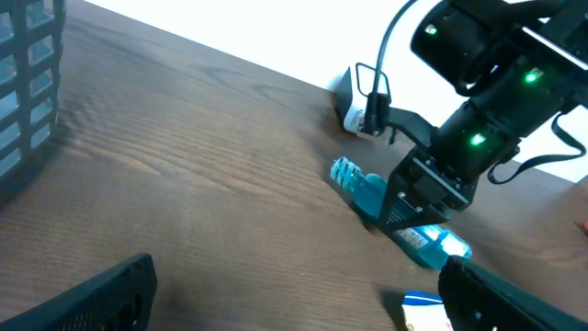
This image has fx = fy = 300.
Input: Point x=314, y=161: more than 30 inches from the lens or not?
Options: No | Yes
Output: No
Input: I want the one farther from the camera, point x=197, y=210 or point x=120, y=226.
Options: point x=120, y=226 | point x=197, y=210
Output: point x=197, y=210
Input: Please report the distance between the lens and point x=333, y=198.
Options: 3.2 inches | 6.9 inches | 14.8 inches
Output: 14.8 inches
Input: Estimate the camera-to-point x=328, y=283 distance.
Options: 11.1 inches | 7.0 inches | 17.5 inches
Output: 11.1 inches
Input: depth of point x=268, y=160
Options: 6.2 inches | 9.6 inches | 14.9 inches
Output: 14.9 inches
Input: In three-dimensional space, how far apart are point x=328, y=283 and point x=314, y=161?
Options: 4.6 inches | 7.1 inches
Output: 7.1 inches
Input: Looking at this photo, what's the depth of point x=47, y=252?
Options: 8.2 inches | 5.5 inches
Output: 8.2 inches
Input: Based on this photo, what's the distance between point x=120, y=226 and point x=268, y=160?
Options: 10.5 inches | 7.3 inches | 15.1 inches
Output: 7.3 inches
